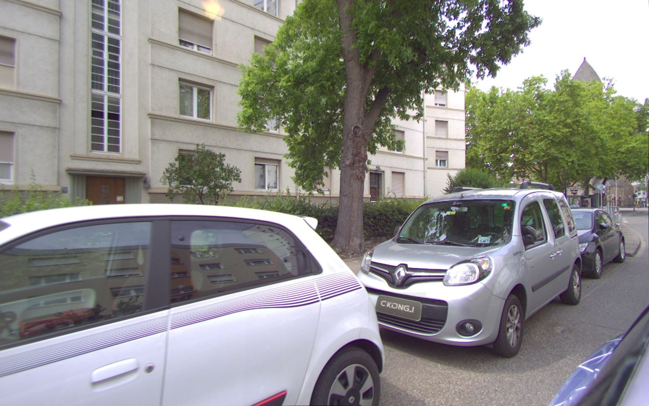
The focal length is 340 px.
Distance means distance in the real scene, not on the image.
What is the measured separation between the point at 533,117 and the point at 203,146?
4076 centimetres

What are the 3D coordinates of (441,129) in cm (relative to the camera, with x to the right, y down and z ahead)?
(1233, -679, 3412)

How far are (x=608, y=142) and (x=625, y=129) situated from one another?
1269cm

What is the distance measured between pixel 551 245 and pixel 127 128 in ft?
47.4

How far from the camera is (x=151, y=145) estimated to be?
541 inches

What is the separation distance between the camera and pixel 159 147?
13.9m

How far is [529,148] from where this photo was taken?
126 ft

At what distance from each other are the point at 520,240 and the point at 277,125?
693cm

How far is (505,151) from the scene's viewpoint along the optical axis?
146ft

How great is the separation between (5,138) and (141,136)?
13.3 feet

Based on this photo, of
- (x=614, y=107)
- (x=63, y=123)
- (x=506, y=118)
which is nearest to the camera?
(x=63, y=123)

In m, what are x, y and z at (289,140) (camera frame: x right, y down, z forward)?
(-0.97, -1.81, 10.74)

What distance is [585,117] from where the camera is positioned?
38704 mm

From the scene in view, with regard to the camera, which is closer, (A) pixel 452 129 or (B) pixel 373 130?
(B) pixel 373 130

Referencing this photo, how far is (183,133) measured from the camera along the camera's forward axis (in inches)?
574

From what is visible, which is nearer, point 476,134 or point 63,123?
point 63,123

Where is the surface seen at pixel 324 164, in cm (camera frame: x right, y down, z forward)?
(13, -108, 1102)

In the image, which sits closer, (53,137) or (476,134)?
(53,137)

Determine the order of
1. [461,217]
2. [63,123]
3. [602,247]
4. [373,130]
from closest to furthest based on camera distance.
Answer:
[461,217], [602,247], [373,130], [63,123]

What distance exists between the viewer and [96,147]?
1293 centimetres

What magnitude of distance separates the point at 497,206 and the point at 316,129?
7.61 m

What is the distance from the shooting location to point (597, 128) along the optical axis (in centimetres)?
4360

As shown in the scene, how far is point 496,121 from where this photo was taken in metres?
40.5
